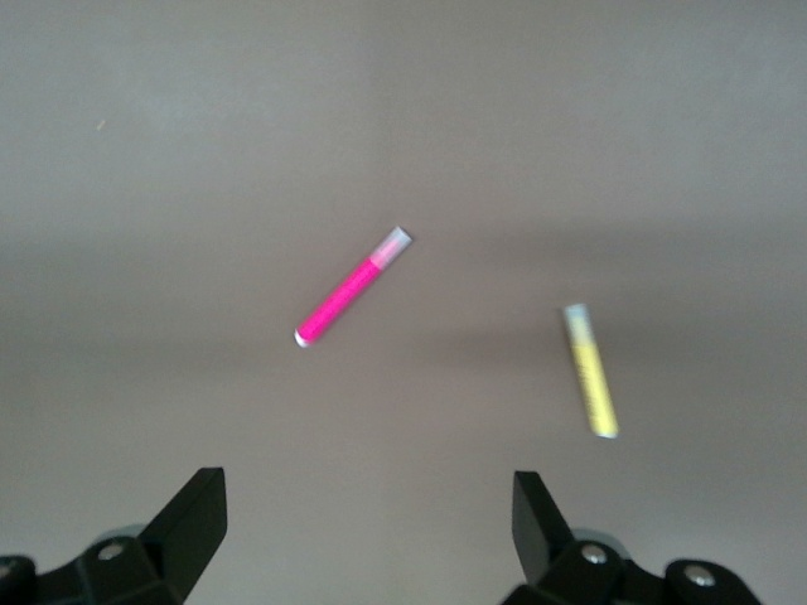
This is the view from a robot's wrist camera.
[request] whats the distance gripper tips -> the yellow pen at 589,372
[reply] 0.326 m
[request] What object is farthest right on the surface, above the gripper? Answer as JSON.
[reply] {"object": "yellow marker"}
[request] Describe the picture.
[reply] A pink marker and a yellow marker lie apart on a plain grey surface, with two black gripper fingers at the bottom edge.
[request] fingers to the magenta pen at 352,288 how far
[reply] 0.266 m
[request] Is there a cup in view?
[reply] No, there is no cup in view.
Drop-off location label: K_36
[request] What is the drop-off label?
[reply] The label is K_36.
